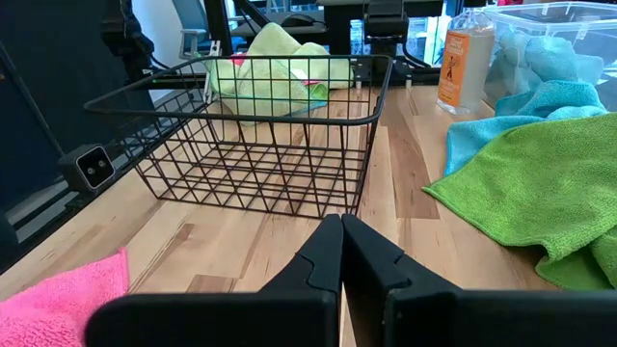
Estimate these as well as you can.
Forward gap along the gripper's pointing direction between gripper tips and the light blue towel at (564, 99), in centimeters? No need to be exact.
29 cm

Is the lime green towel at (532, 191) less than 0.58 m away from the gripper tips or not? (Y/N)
Y

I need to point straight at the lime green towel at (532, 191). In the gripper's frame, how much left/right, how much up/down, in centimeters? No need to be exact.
21 cm to the right, then 7 cm down

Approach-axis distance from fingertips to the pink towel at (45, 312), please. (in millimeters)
82 mm

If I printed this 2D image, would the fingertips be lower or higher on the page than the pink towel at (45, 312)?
higher

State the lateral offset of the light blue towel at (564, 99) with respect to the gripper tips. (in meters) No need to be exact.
0.30 m to the right

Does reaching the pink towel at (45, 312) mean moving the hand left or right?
left

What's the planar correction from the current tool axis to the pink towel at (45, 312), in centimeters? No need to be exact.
21 cm to the left, then 12 cm down

